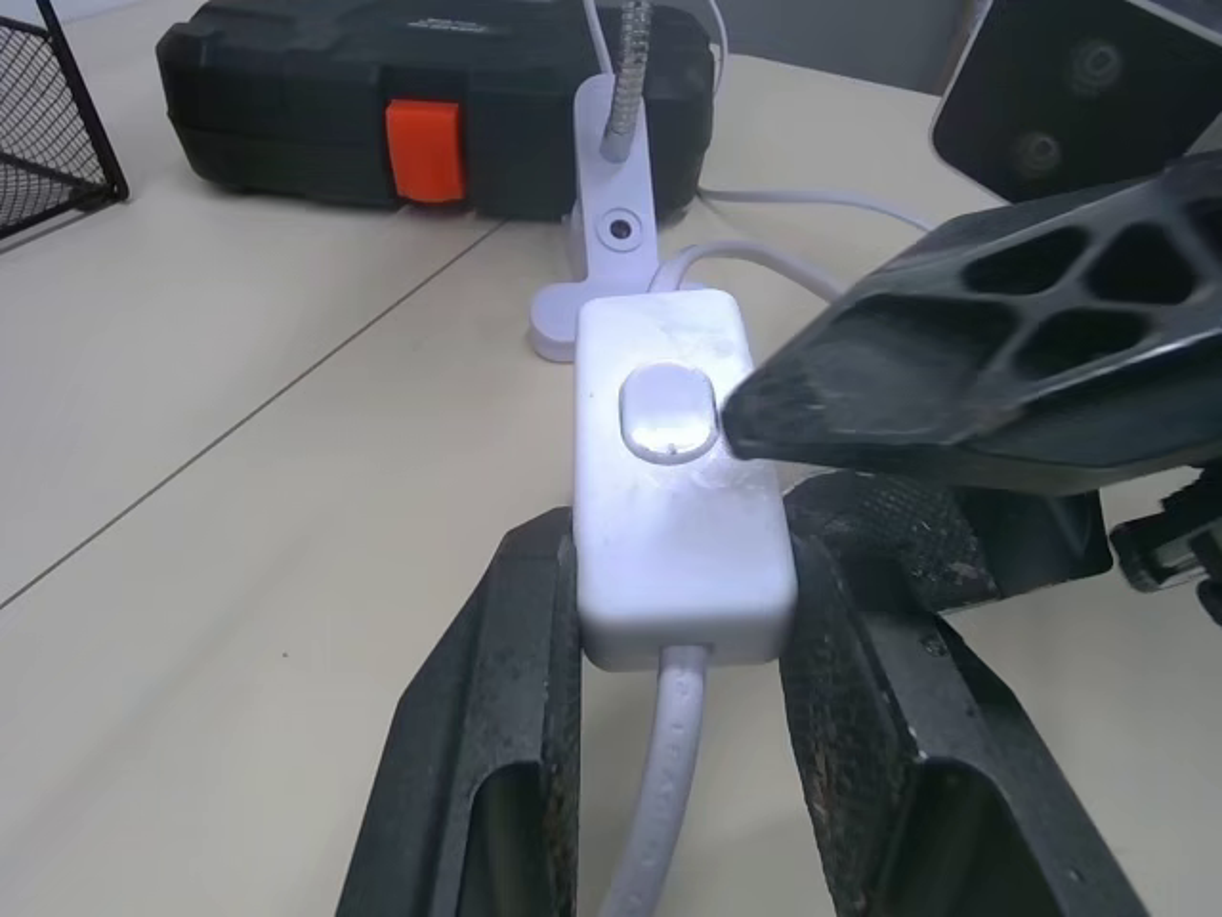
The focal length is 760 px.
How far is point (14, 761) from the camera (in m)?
0.170
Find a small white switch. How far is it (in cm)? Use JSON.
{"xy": [669, 402], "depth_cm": 8.9}
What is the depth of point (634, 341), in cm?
9.8
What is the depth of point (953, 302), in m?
0.073
